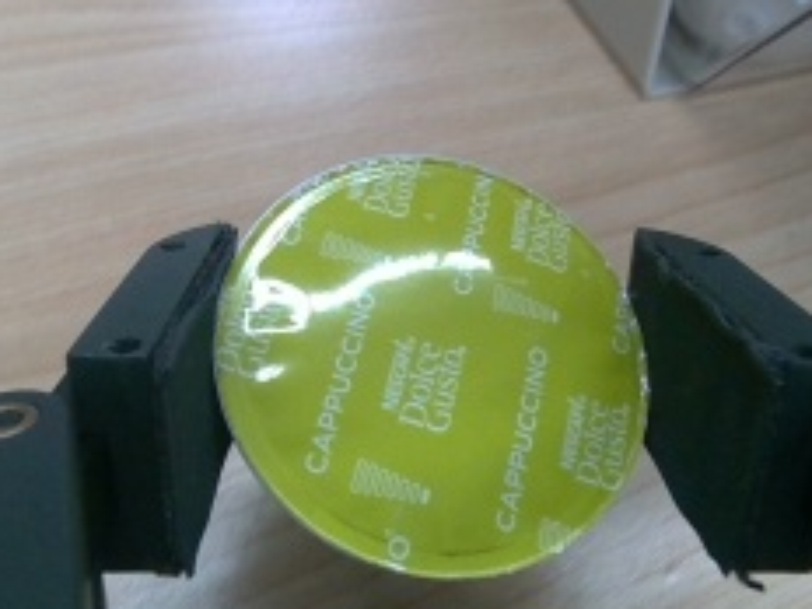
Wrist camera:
1. How much is the width of the yellow-green foil lid, in cm? Digits only.
4.7
